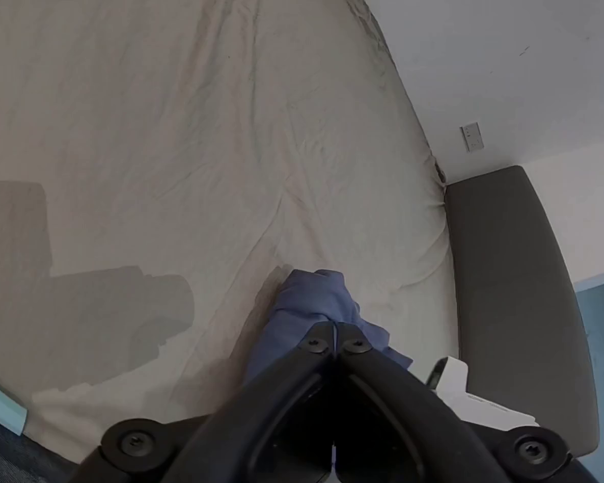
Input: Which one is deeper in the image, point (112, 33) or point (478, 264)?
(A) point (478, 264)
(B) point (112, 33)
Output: (A)
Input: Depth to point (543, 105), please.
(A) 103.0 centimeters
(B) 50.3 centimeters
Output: (A)
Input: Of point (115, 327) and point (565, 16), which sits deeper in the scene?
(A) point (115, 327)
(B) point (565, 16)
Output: (B)
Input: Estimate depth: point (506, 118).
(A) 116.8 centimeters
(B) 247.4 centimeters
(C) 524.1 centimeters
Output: (A)
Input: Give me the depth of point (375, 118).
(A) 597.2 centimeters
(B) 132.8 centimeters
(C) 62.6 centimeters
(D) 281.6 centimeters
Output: (C)
